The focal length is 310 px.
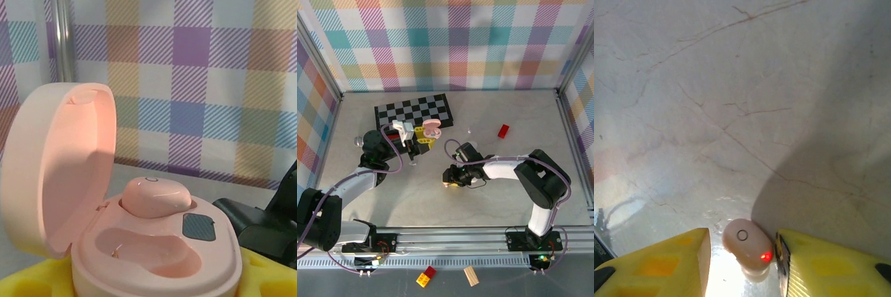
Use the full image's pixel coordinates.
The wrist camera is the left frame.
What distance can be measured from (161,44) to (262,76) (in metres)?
0.25

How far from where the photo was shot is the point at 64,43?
2.638ft

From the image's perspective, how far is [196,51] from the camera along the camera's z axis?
0.72m

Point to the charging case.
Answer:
(154,271)

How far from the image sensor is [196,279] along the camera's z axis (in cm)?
5.7

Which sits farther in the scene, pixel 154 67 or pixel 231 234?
pixel 154 67

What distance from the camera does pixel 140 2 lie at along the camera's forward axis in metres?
0.73

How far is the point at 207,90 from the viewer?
0.75 meters

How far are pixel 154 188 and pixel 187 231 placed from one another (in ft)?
0.06

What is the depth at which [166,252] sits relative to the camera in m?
0.07

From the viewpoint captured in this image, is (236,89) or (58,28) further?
(58,28)

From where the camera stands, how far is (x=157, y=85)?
786 mm

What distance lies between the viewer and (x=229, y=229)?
3.23 inches

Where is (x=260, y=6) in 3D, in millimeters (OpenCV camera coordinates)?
(238, -301, 650)

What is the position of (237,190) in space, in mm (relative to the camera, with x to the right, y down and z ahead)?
(199, 94, 684)

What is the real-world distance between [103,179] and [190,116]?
2.291 ft

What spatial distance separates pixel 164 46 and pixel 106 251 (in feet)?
2.40

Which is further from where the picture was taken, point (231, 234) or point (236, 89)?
point (236, 89)
